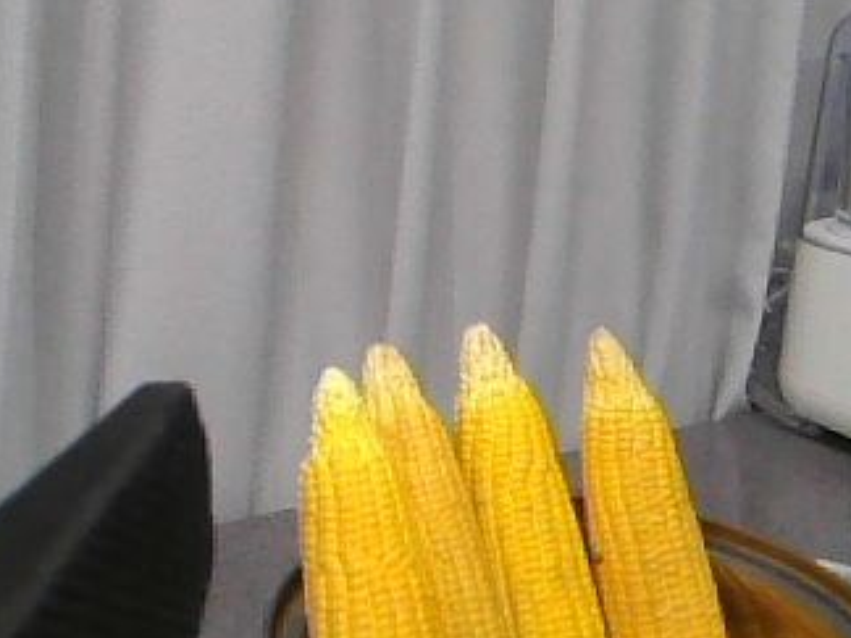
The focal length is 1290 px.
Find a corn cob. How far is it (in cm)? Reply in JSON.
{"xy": [663, 618], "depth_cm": 51.5}
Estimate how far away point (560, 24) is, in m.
0.930
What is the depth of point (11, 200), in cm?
71.4
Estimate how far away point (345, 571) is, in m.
0.453
